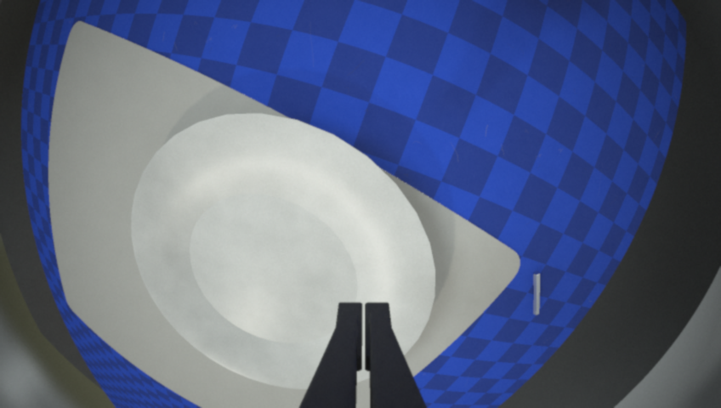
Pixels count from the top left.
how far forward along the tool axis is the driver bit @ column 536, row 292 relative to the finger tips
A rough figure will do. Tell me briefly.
55 mm ahead.
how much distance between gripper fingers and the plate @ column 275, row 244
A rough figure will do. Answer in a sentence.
It's 76 mm.
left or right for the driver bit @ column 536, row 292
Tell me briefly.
From what I can see, right.
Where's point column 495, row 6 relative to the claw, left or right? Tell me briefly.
Right, judging by the image.
